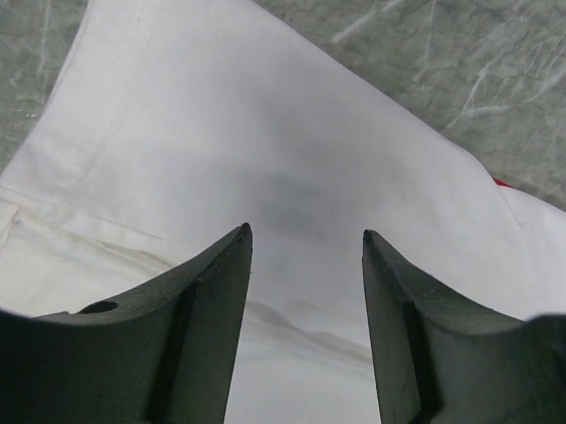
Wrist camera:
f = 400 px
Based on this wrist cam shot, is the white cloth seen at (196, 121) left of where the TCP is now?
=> Yes
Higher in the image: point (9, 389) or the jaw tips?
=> The jaw tips
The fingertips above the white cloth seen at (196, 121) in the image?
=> No
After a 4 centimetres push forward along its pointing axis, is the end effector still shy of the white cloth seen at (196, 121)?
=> Yes
